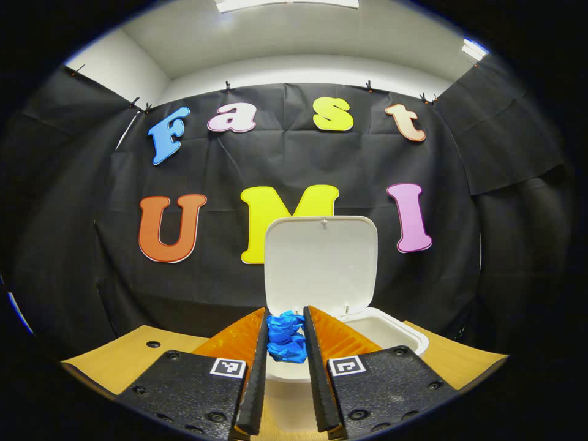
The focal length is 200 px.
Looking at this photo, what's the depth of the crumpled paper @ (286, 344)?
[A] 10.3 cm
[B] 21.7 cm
A
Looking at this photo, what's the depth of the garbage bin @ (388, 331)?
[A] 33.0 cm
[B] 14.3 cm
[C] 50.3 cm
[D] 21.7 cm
D
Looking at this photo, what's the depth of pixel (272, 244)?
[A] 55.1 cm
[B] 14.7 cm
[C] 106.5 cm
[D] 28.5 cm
D
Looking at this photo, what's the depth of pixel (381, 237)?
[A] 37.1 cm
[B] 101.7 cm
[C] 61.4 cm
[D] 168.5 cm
C
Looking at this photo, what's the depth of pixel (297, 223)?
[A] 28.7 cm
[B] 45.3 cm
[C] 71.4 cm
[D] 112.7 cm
A
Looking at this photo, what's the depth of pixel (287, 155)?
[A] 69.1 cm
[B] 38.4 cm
A
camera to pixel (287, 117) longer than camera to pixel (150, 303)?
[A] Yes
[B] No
A
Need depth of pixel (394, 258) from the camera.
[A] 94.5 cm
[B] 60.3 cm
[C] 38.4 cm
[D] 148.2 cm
B
